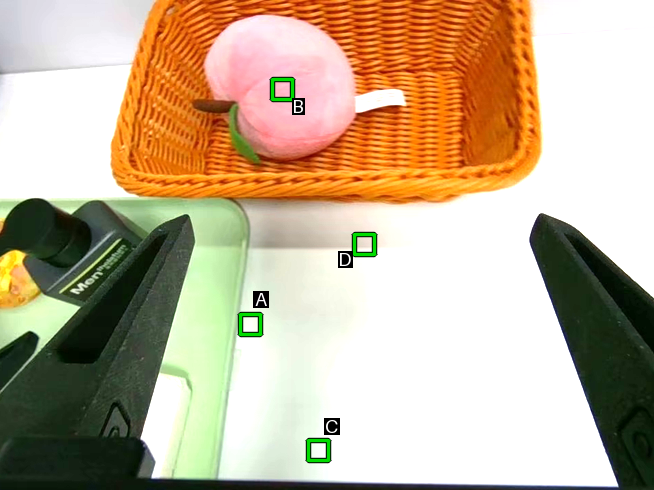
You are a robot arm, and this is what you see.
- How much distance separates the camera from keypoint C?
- It's about 31.0 centimetres away.
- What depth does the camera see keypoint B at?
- Around 31.0 centimetres.
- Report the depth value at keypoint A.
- About 35.0 centimetres from the camera.
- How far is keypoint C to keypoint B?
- 25.5 centimetres or so.
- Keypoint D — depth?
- About 36.1 centimetres.
